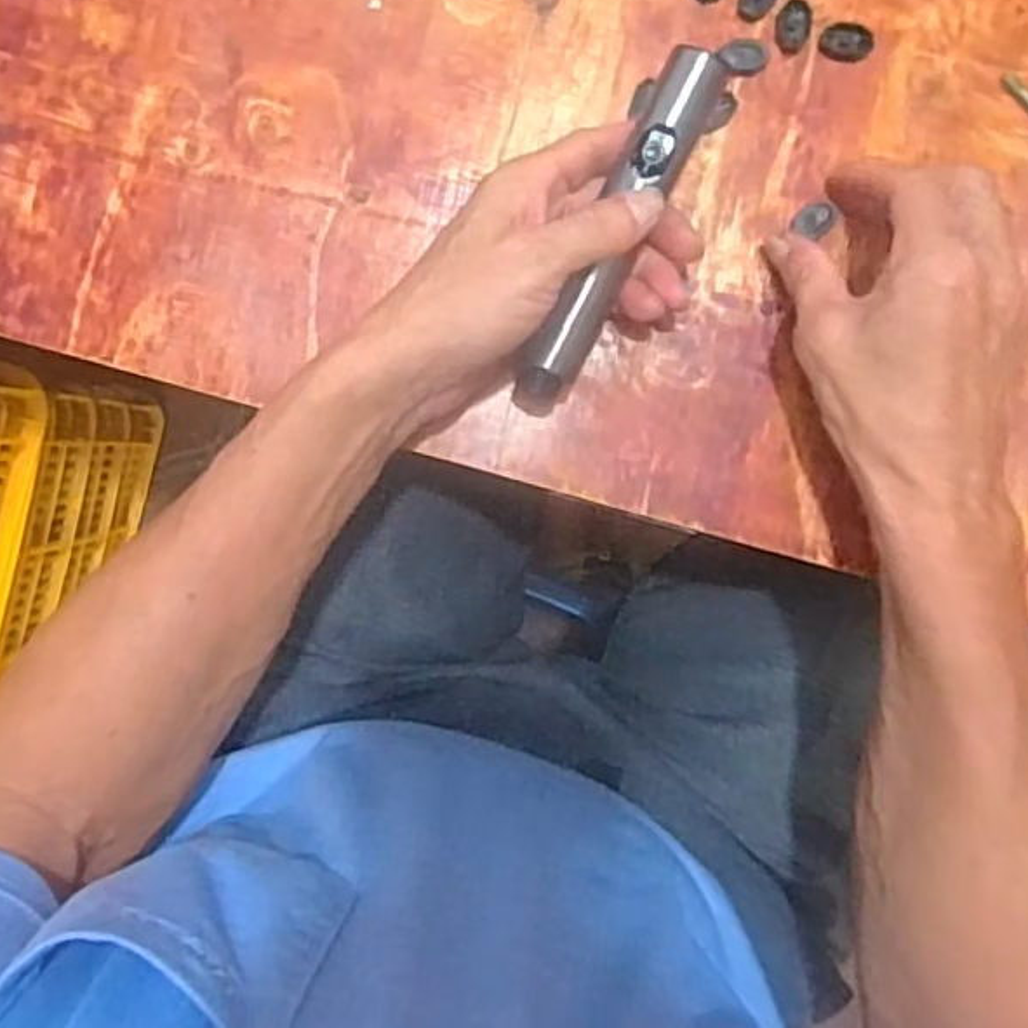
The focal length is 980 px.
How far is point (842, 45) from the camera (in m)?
0.433
